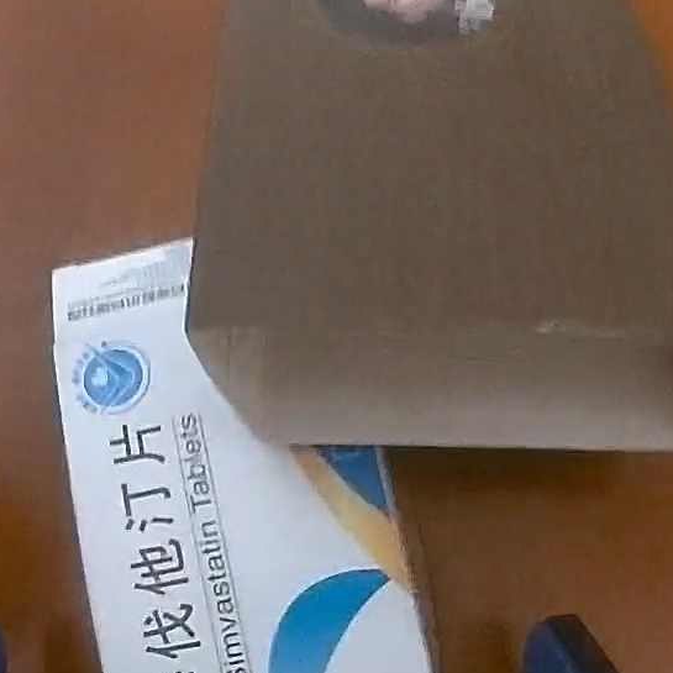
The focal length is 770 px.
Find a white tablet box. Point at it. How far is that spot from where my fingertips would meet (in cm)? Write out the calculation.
Where the fingertips would meet: pixel (268, 632), depth: about 12.9 cm
White tablet box: pixel (269, 626), depth: about 11.6 cm
Ahead = object depth - fingertip depth = 11.6 - 12.9 = -1.3 cm
Right of the fingertips: about 0.0 cm
Down from the fingertips: about -0.5 cm
Straight-line distance = sqrt(ahead^2 + right^2 + down^2) = sqrt((-1.3)^2 + 0.0^2 + (-0.5)^2) = 1.4 cm
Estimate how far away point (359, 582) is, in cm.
11.7
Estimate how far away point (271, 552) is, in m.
0.119
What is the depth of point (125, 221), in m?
0.137
